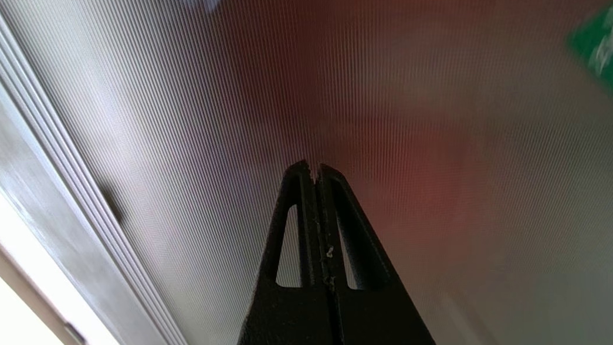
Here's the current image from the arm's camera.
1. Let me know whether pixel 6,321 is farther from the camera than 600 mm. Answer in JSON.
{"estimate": true}
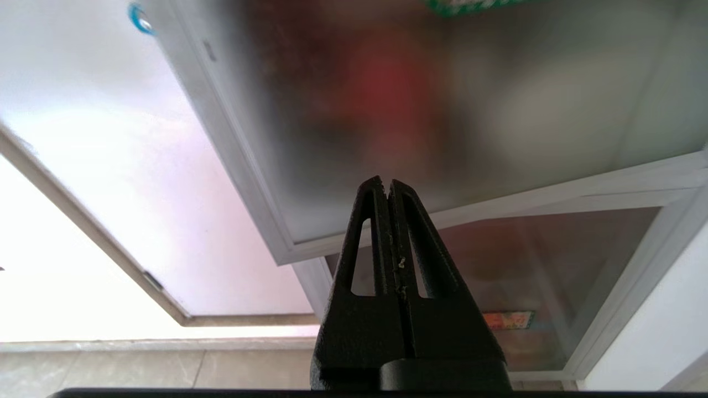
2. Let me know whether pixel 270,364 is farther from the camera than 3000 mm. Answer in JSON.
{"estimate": false}
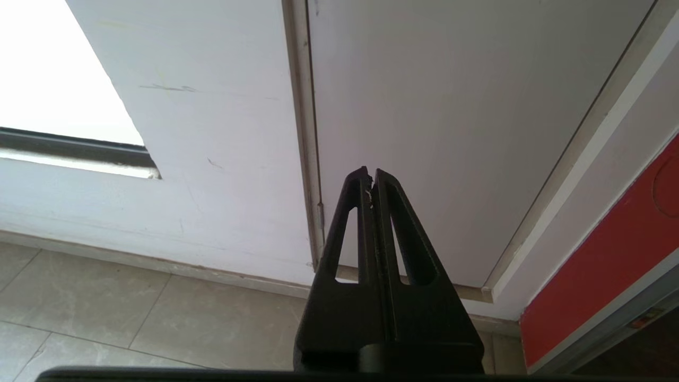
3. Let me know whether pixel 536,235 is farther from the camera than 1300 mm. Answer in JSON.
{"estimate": false}
